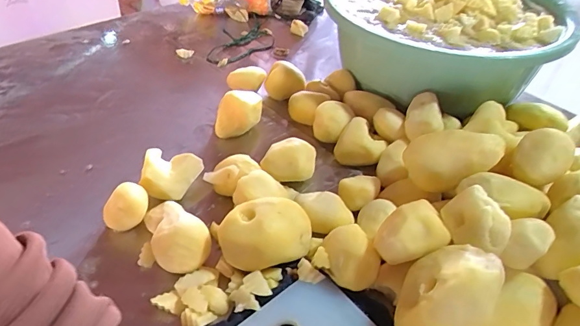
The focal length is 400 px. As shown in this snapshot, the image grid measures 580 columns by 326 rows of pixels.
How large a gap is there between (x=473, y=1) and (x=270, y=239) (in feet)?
1.660

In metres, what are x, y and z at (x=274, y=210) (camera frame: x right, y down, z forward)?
(-0.017, 0.052, 0.442)

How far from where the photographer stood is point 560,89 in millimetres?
1409

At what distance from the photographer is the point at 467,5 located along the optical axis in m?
0.646

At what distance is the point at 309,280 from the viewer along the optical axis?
42.9 centimetres

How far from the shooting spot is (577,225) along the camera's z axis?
39.4 cm

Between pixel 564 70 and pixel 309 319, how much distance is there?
1371 millimetres

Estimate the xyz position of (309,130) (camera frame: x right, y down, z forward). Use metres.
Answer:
(0.030, -0.052, 0.640)

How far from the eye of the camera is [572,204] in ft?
1.366

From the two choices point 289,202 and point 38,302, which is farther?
point 289,202

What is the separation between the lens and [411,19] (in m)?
0.647

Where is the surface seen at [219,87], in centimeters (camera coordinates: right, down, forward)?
(-12.7, -13.5, 72.9)

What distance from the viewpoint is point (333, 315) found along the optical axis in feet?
1.323

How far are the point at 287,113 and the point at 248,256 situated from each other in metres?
0.308

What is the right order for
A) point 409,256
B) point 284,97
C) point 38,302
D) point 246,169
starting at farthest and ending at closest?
point 284,97
point 246,169
point 409,256
point 38,302

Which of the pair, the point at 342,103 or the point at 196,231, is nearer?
the point at 196,231

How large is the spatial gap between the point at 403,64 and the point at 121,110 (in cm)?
45.9

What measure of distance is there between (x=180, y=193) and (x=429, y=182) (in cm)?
31.1

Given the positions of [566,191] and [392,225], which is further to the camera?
[566,191]

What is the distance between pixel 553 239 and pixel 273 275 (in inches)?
11.20

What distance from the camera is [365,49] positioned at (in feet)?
2.074

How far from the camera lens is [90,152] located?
1.924 feet

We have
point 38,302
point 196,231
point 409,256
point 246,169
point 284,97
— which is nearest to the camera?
point 38,302
